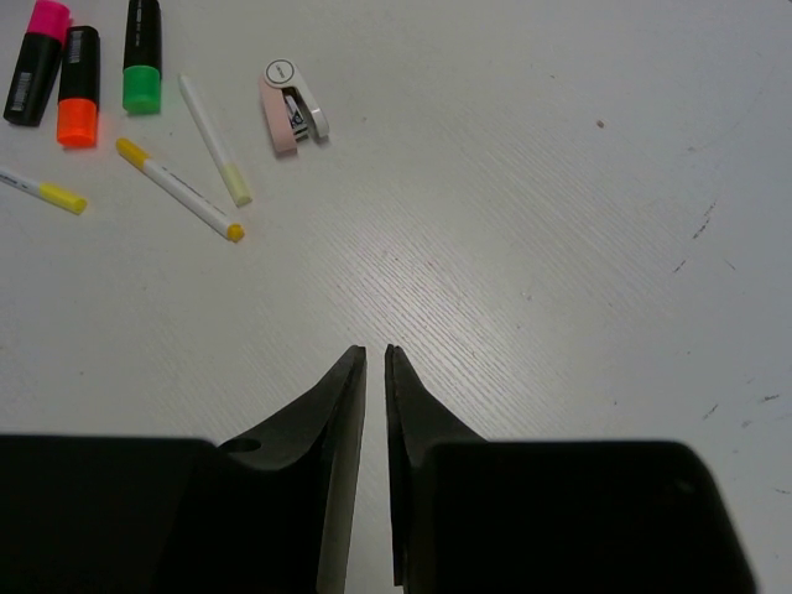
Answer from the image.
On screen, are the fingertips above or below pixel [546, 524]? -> above
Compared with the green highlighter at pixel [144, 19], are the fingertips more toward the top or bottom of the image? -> bottom
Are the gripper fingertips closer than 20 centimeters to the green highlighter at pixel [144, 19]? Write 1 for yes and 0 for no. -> 0
